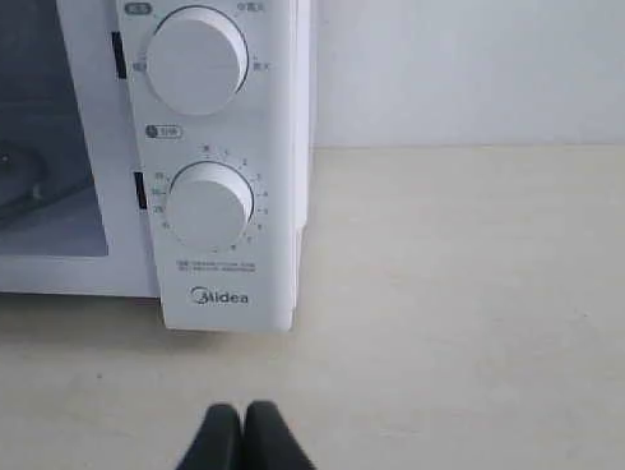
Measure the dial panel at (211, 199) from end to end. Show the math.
Real size: about 5.2 cm
Endpoints: (189, 251), (226, 166)
Size in the image = sqrt((226 - 189)^2 + (251 - 166)^2) = 93 px
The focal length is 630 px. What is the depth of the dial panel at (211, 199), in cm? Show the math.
Depth = focal length * real size / size in the image = 630 * 5.2 / 93 = 35.2 cm
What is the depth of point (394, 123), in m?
0.670
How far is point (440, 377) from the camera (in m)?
0.387
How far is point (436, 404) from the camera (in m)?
0.368
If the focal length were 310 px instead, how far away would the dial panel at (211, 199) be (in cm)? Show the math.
Depth = focal length * real size / size in the image = 310 * 5.2 / 93 = 17.3 cm
